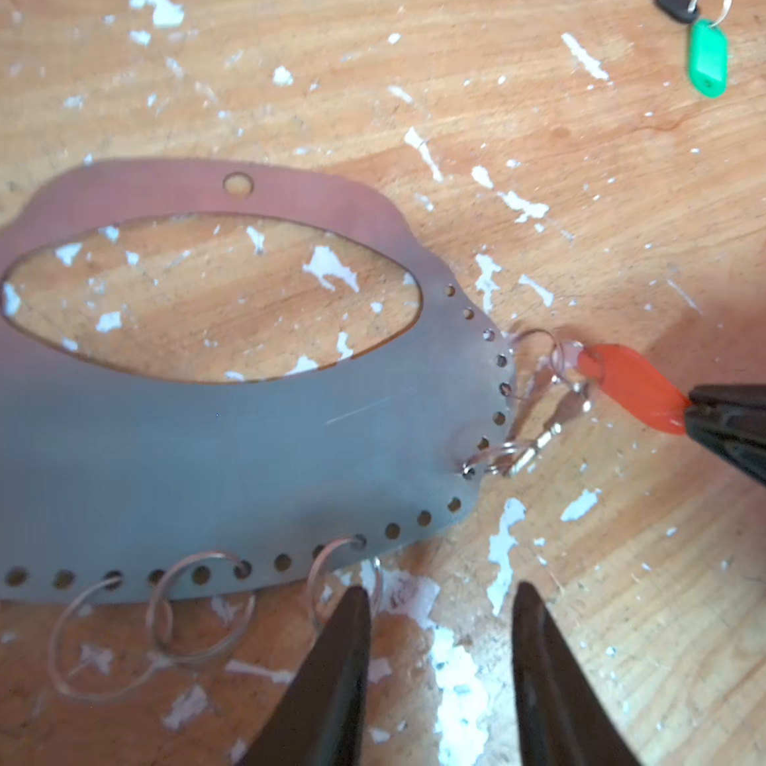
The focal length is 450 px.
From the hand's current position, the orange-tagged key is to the right.
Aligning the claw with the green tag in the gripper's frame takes 143 millimetres to the right and 120 millimetres up.
